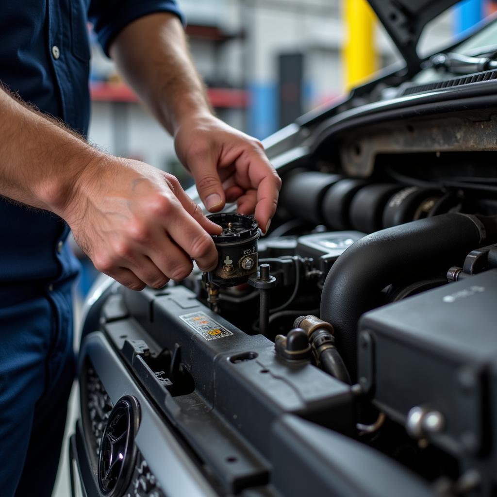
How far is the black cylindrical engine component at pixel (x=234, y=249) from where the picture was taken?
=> 0.802m
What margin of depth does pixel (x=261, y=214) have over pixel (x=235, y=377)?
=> 0.200m
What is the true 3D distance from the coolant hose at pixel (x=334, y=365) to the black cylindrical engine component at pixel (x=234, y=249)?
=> 0.161m
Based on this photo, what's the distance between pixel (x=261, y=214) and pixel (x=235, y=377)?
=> 0.258m
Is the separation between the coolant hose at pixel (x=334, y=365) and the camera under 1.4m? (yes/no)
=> yes
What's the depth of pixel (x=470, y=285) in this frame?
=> 0.689m
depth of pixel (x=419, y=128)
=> 0.979m
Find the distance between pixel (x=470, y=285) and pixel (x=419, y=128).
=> 0.346m
